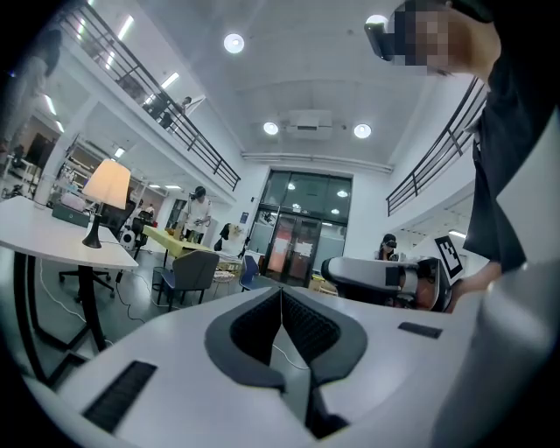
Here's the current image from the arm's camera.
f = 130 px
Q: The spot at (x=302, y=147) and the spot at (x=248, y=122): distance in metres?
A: 2.50 metres
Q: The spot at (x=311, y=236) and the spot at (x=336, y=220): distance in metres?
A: 1.04 metres
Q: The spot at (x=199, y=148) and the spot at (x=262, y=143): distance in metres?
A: 3.06 metres
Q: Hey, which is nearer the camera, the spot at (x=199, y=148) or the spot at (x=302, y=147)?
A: the spot at (x=199, y=148)
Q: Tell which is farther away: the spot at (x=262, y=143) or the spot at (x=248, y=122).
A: the spot at (x=262, y=143)
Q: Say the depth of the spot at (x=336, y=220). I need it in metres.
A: 4.50 metres
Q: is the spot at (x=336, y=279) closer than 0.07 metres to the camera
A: nope
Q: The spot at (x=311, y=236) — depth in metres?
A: 4.59 metres
